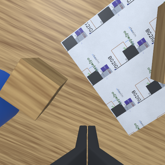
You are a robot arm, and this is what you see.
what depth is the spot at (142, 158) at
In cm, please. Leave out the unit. 21.4
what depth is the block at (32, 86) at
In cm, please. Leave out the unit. 15.2
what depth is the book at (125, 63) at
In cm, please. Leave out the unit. 16.7
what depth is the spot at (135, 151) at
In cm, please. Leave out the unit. 21.3
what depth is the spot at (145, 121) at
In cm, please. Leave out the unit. 17.9
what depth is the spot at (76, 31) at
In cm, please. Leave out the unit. 16.4
